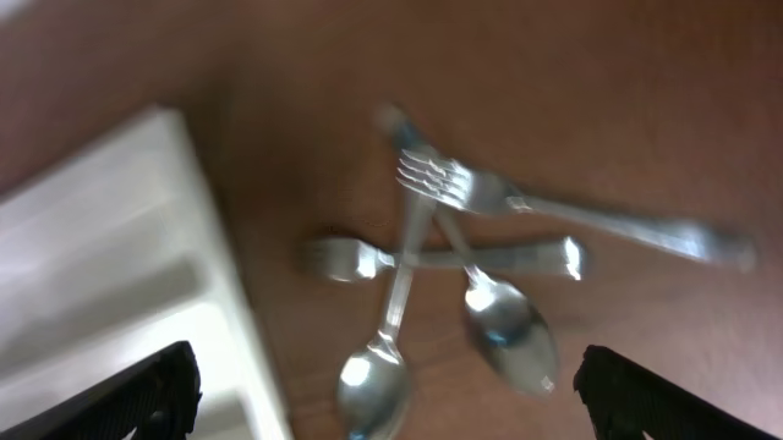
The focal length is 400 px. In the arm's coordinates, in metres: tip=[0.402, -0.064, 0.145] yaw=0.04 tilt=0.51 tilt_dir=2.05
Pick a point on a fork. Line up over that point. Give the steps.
Fork: pixel (471, 190)
Where the gripper would land: (446, 284)
Offset right in the image ≈ 0.014 m
Offset up in the image ≈ 0.056 m
Image right, in the arm's axes = (cos(yaw), sin(yaw)) = (cos(0.04), sin(0.04)) = (0.999, 0.040)
Image up, in the arm's axes = (-sin(yaw), cos(yaw)) = (-0.040, 0.999)
Move = offset right * image right + offset up * image up = 0.014 * (0.999, 0.040) + 0.056 * (-0.040, 0.999) = (0.012, 0.057) m
Target = tip + move = (0.402, -0.064) + (0.012, 0.057) = (0.414, -0.007) m
Distance to move = sqrt(0.012^2 + 0.057^2) = 0.058 m
Already lined up (within 0.02 m)? 0.058 >= 0.02, so no
